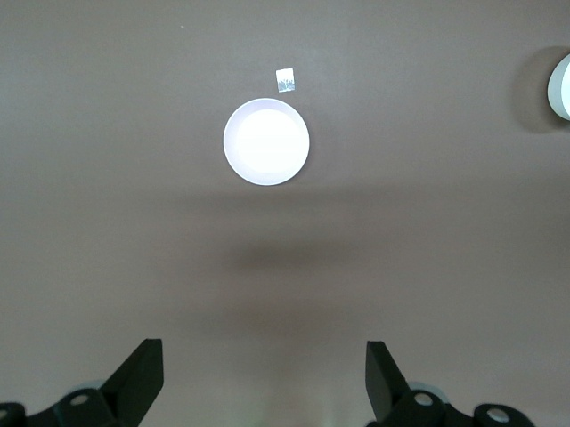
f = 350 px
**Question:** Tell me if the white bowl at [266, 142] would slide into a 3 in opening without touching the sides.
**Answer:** No.

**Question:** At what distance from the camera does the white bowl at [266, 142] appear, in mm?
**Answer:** 516 mm or so.

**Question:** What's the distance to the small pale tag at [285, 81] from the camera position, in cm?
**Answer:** I'd estimate 49.5 cm.

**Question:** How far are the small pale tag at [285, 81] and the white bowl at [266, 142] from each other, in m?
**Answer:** Best guess: 0.091 m.

